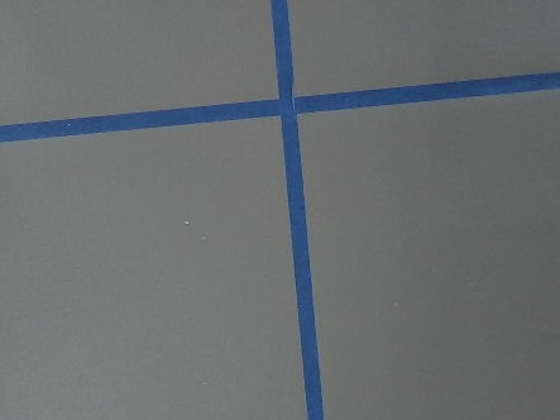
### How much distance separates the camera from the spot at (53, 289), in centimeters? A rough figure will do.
Roughly 36 cm.

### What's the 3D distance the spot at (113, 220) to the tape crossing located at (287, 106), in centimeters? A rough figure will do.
Around 13 cm, point to point.

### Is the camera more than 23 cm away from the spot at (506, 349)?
yes

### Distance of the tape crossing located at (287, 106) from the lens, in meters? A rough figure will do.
Roughly 0.36 m from the viewpoint.

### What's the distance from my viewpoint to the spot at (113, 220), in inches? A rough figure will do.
14 in from the camera.

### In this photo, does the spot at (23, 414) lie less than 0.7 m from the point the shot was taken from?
yes

